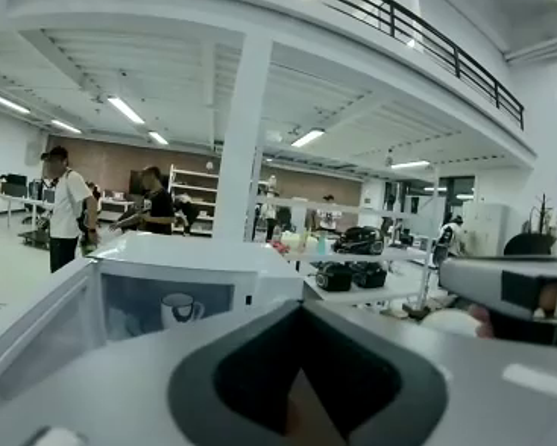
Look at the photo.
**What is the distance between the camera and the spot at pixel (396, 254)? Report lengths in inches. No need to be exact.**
approx. 83 in

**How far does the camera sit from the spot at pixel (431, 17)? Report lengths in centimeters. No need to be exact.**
approx. 204 cm

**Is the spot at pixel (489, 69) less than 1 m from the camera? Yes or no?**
no

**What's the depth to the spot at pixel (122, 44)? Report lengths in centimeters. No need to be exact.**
approx. 173 cm

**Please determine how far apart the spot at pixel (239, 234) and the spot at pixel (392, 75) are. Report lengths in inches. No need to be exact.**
approx. 74 in

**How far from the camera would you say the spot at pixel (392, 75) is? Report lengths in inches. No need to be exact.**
approx. 64 in

